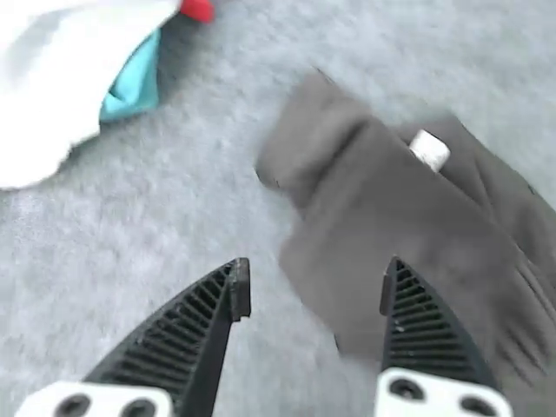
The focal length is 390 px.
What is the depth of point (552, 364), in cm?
23.1
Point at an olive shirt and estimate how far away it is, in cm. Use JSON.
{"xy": [408, 208], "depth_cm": 22.8}
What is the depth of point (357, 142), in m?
0.22
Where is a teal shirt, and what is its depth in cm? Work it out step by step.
Location: (130, 82)
Edge pixels: (121, 70), (158, 91)
Apparent size = √((158 − 121)² + (91 − 70)²) = 43 px
Actual size ≈ 2.1 cm
Distance = focal length × actual size ÷ apparent size = 390 × 2.1 ÷ 43 = 19.0 cm
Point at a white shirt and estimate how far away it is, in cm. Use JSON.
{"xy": [61, 69], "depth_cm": 17.7}
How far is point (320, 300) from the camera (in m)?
0.24
